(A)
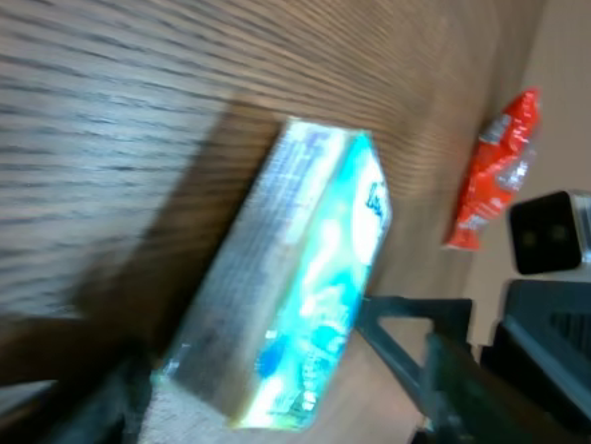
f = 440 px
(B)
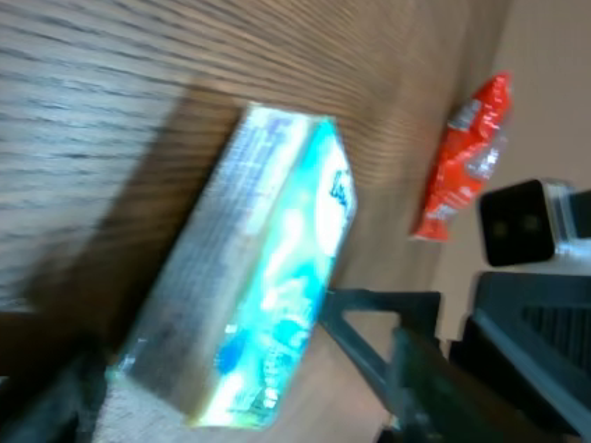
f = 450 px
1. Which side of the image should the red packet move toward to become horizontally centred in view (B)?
left
